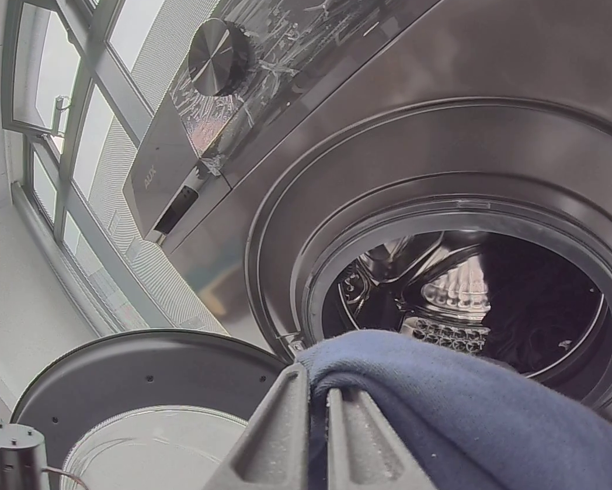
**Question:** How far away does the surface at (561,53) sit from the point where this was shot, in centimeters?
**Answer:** 10.8 centimeters.

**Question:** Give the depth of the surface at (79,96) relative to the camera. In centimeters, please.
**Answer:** 155.1 centimeters.

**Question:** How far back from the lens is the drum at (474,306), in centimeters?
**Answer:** 52.7 centimeters.

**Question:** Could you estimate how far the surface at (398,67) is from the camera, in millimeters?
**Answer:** 154 millimeters.

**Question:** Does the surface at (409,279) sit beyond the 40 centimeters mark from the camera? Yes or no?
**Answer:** Yes.

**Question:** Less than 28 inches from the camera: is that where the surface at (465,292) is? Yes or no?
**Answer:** Yes.

